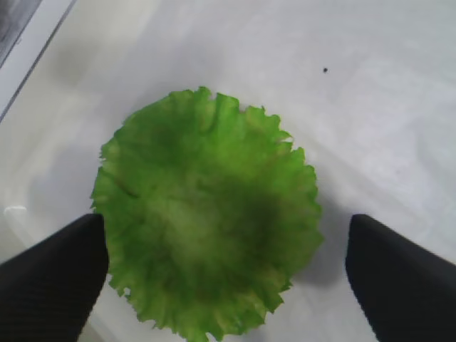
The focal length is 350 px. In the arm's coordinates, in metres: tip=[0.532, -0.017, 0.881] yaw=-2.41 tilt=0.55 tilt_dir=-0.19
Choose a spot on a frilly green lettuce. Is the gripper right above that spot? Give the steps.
Frilly green lettuce: at (206, 214)
Where the gripper would land: (258, 237)
Offset right in the picture ≈ -0.025 m
Offset up in the picture ≈ 0.010 m
Picture right, in the arm's axes = (cos(yaw), sin(yaw)) = (cos(-2.41), sin(-2.41)) = (-0.744, -0.668)
Picture up, in the arm's axes = (-sin(yaw), cos(yaw)) = (0.668, -0.744)
Move = offset right × picture right + offset up × picture up = -0.025 × (-0.744, -0.668) + 0.010 × (0.668, -0.744) = (0.025, 0.009) m
New position = tip + move = (0.532, -0.017) + (0.025, 0.009) = (0.557, -0.008) m
Length of the move = √(0.025² + 0.009²) = 0.027 m
Lined up (within 0.02 m)? 0.027 ≥ 0.02, so no
